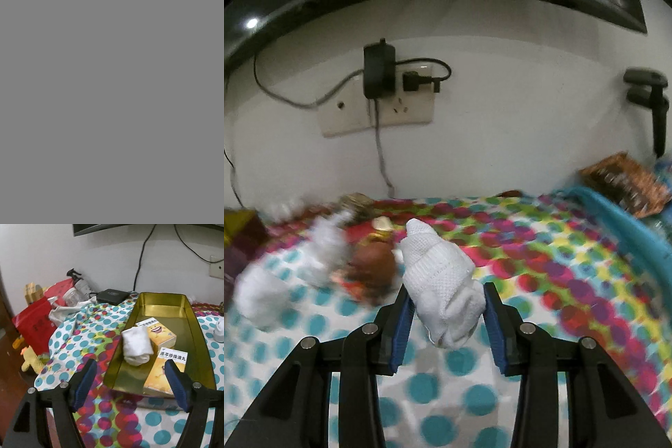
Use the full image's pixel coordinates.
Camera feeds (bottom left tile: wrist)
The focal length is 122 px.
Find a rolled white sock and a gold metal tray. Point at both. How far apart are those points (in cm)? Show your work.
Rolled white sock: at (137, 345), depth ~ 19.6 cm
Gold metal tray: at (197, 327), depth ~ 23.4 cm
Difference across the image ~ 13.7 cm
Depth difference = 23.4 - 19.6 = 3.8 cm
Distance = sqrt(difference across the image**2 + depth difference**2) = sqrt(13.7**2 + 3.8**2) = 14.2 cm
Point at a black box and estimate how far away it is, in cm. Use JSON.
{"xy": [111, 295], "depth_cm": 47.9}
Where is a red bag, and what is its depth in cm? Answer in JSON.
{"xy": [35, 319], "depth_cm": 32.1}
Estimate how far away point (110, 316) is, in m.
0.391
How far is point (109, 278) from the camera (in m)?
0.519
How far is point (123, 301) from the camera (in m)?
0.474
